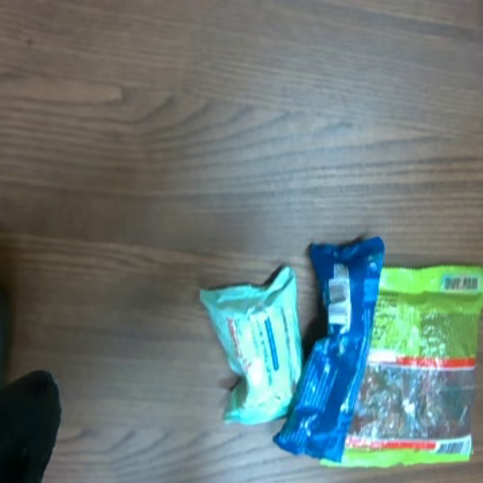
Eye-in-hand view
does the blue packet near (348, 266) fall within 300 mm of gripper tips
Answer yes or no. yes
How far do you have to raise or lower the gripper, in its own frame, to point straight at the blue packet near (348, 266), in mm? 98 down
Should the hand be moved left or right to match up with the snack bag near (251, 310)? left
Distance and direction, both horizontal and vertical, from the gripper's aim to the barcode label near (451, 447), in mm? 152 right, then 263 down
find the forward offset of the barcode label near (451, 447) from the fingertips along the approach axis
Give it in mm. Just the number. 197
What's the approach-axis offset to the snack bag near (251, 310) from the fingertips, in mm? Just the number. 212
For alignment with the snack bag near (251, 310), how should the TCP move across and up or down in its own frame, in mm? 24 left, then 125 down
